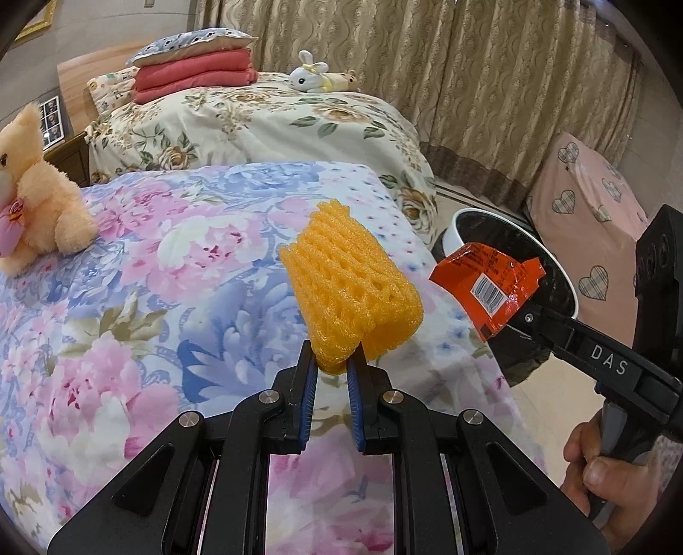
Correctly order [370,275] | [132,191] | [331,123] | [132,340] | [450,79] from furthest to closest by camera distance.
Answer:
[450,79], [331,123], [132,191], [132,340], [370,275]

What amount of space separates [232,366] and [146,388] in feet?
0.219

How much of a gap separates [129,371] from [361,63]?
1852mm

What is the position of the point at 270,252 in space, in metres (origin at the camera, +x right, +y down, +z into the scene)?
(-0.055, -0.026, 0.245)

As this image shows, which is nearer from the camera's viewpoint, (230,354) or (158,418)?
(158,418)

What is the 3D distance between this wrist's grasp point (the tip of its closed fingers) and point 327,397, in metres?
0.050

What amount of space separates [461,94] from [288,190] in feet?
5.604

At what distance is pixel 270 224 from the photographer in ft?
0.899

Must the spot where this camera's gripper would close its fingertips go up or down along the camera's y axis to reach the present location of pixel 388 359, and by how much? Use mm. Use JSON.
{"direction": "down", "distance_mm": 23}

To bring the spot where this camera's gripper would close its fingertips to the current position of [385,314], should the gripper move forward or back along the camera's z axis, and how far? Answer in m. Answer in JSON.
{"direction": "back", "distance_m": 0.038}

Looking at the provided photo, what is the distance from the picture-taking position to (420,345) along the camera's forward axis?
0.641ft

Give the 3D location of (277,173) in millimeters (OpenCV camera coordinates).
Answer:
(-75, -156, 360)

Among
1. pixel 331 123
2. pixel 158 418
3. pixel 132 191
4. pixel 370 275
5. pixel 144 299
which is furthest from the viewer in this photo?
pixel 331 123

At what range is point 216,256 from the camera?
0.765 feet

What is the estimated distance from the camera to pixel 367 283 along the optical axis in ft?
0.324

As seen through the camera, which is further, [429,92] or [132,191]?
[429,92]

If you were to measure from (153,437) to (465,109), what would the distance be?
200.3cm

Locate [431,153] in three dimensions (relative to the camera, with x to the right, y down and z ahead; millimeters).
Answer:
(715, -884, 1590)

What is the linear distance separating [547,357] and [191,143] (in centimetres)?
102.4

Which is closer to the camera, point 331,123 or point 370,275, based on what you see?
point 370,275

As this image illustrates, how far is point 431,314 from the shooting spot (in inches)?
8.62

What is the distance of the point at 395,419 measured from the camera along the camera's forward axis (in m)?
0.069

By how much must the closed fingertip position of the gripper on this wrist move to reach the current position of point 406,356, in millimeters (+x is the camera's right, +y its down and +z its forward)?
(58, 22, 57)

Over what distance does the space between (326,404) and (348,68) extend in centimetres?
186.8

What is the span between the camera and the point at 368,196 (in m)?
0.345

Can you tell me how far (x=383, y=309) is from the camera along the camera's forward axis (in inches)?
3.63

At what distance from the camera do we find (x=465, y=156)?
5.026 feet
